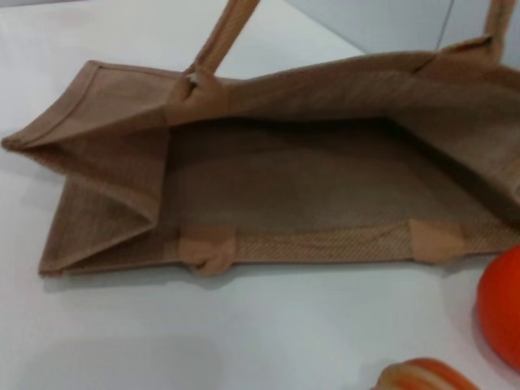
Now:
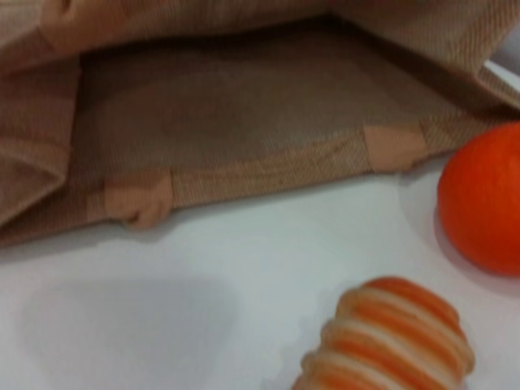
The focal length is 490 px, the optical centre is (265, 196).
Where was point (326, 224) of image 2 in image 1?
[366, 299]
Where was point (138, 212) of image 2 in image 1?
[205, 260]
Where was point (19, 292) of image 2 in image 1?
[95, 313]
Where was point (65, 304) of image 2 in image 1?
[133, 330]
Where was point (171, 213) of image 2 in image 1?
[230, 267]
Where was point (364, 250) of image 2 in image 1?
[399, 329]
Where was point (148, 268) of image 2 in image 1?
[206, 311]
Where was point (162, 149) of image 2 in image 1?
[230, 211]
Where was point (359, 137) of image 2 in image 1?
[404, 227]
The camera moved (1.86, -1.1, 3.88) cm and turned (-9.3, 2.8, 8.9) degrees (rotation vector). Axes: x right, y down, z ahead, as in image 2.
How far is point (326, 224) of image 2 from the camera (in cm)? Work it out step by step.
Same point in image 1: (366, 299)
Lens distortion: small
Without the rotation = (366, 299) rotated by (9.3, -2.8, -8.9) degrees = (348, 203)
Shift in x = 348 - 326 = 22 px
Pixels from centre = 348 - 265 = 83 px
Depth = (focal length * move right - pixels from centre * move ahead) / shift = (490 * 1.86 - 83 * 3.88) / 22 = (911.4 - 322.04) / 22 = 589.36 / 22 = 26.8 cm
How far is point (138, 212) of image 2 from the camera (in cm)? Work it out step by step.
Same point in image 1: (205, 260)
Lens distortion: small
Without the rotation = (205, 260) rotated by (9.3, -2.8, -8.9) degrees = (186, 191)
Shift in x = 186 - 138 = 48 px
Pixels from centre = 186 - 265 = -79 px
Depth = (focal length * move right - pixels from centre * move ahead) / shift = (490 * 1.86 - (-79) * 3.88) / 48 = (911.4 - (-306.52)) / 48 = 1217.92 / 48 = 25.4 cm
